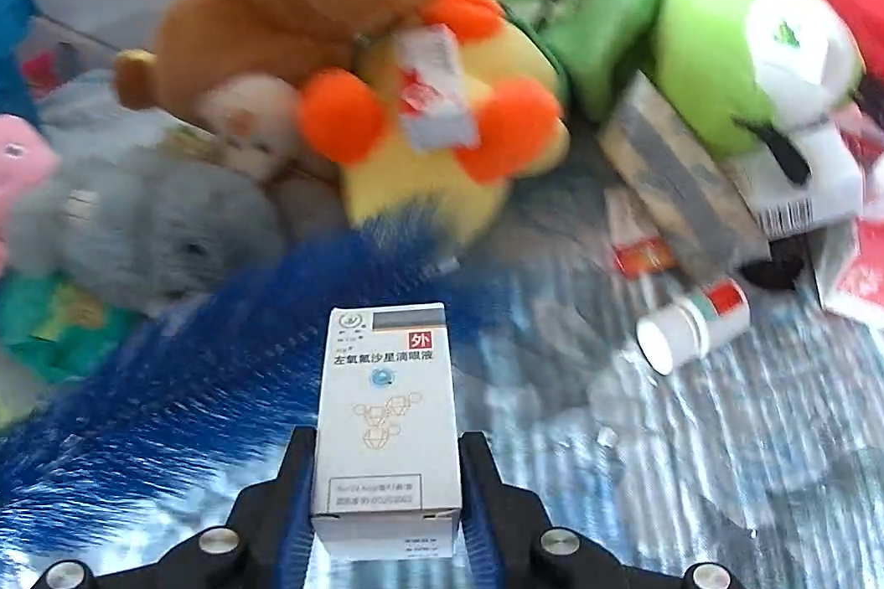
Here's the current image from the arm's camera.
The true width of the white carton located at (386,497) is 3.0 cm.
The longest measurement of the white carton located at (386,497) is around 6.1 cm.
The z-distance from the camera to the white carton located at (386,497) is 9.8 cm.
